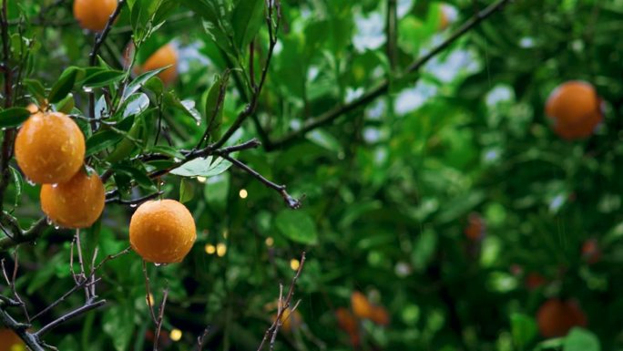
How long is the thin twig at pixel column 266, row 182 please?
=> 0.09 meters
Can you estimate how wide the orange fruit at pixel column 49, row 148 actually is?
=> 0.07 meters
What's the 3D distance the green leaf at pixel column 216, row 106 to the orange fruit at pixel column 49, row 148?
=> 0.20 meters
